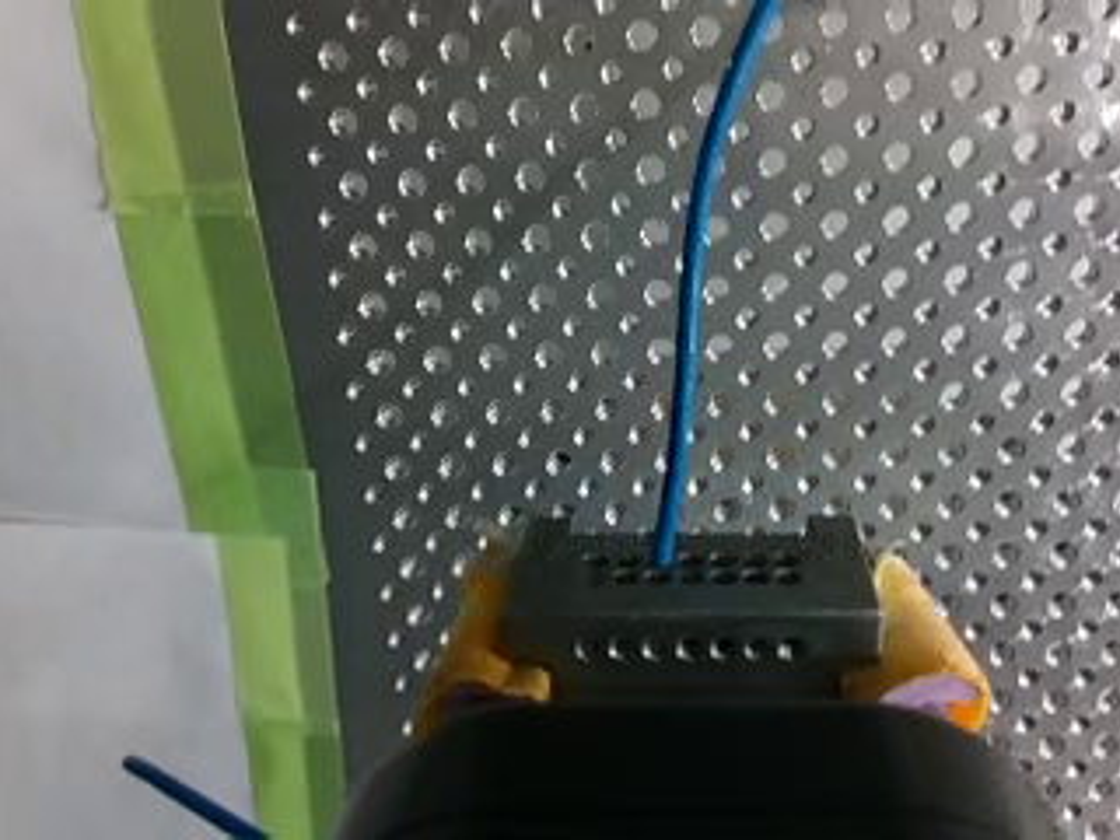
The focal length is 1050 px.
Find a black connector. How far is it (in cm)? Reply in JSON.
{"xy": [698, 586], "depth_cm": 11.9}
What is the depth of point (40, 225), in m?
0.368
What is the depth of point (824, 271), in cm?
35.2
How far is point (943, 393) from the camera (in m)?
0.365
